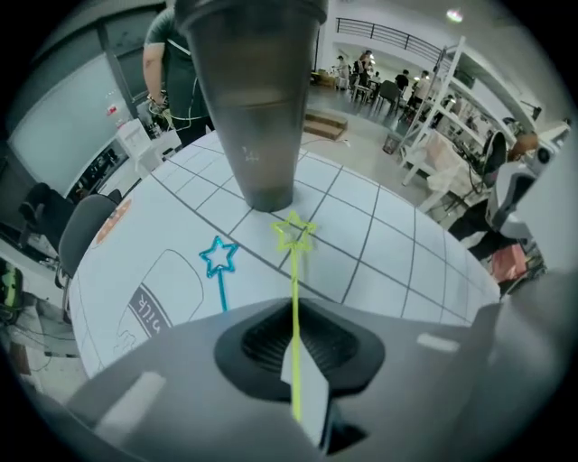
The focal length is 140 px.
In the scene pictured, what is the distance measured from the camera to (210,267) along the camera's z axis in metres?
0.127

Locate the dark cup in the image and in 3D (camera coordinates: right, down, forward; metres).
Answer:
(257,109), at (-0.021, -0.073, 0.065)

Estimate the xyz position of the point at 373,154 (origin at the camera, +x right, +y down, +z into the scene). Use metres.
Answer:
(1.247, -1.164, 1.749)

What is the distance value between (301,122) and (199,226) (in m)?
0.157

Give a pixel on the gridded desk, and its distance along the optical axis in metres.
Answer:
[388,244], 0.144 metres

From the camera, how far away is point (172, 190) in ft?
0.586

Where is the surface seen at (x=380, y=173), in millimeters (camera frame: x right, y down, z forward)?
(1179, -758, 1551)

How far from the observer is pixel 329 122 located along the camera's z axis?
1853 millimetres

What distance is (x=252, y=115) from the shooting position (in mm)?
68

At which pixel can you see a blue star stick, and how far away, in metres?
(219, 263), 0.130 metres

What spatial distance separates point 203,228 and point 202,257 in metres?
0.037

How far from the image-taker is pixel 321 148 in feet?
5.616

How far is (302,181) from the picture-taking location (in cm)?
18.8

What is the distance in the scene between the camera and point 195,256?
0.132 meters

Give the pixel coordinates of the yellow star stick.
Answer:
(293,272)

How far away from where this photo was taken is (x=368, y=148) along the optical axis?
1.824 metres

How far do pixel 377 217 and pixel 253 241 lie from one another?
15.9cm

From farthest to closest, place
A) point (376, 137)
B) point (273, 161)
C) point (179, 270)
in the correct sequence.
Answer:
point (376, 137) → point (179, 270) → point (273, 161)

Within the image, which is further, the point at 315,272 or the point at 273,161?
the point at 315,272

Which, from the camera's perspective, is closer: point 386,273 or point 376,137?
point 386,273

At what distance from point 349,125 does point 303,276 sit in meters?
3.118
